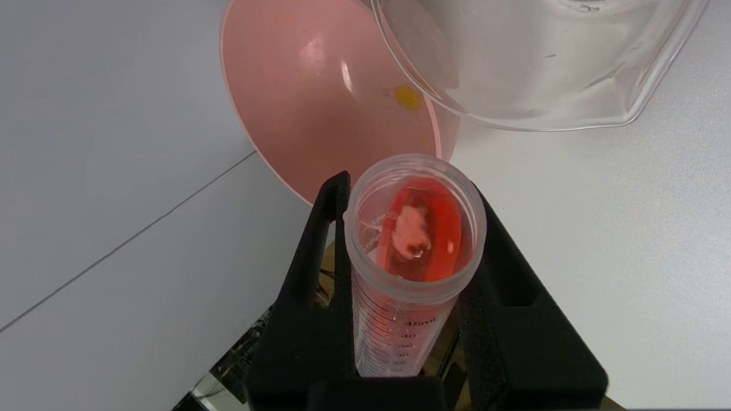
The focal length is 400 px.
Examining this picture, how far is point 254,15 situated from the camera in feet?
0.710

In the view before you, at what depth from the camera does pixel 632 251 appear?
240 mm

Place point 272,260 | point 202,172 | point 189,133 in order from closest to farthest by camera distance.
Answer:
point 189,133, point 202,172, point 272,260

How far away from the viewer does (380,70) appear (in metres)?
0.257

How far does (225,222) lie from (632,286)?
15.76 inches

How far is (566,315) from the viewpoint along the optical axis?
0.307 metres

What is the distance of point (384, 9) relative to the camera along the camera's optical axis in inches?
4.69

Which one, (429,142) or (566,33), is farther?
(429,142)

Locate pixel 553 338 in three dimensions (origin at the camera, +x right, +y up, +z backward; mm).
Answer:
(34, -24, -71)

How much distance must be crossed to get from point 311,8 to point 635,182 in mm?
206

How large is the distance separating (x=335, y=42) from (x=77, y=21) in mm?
147

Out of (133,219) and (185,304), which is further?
(185,304)

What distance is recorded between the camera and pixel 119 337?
416mm

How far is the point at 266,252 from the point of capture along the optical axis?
2.011 ft

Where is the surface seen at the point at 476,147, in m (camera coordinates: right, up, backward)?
(0.074, 0.039, -0.263)

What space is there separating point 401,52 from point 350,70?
15.3 centimetres

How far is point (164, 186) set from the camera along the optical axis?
1.151 ft
